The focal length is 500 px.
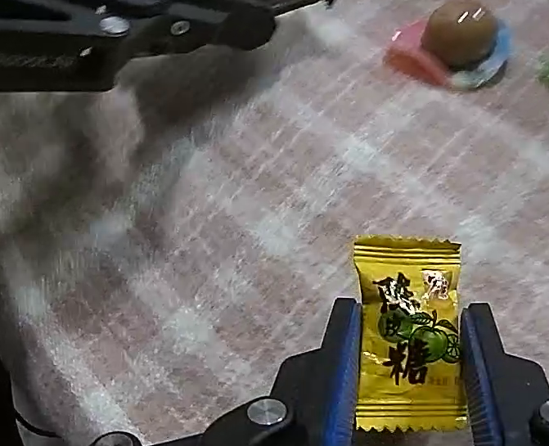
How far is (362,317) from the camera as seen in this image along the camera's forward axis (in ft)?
0.367

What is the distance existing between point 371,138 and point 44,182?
0.430 ft

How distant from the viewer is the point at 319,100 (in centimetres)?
17.9

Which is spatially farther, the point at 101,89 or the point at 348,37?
the point at 348,37

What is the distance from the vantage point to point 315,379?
88 millimetres

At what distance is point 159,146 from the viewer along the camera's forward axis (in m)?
0.186

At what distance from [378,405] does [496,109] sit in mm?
114

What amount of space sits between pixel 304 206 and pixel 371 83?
0.055 m

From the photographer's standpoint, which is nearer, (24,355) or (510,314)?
(510,314)

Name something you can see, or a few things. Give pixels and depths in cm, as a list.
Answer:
- yellow candy [407,335]: 11.0 cm

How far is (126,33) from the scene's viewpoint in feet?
0.396

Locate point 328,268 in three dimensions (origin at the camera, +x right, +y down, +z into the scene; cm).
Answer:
(1.6, 1.4, 15.2)

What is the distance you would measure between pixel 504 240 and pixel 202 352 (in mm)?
99

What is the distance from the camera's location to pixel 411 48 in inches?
7.17

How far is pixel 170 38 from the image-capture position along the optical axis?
147mm

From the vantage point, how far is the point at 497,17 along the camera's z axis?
0.182 m

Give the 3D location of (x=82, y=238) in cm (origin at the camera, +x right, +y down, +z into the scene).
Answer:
(-7.1, 0.6, 17.7)

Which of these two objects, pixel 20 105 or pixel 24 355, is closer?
pixel 24 355
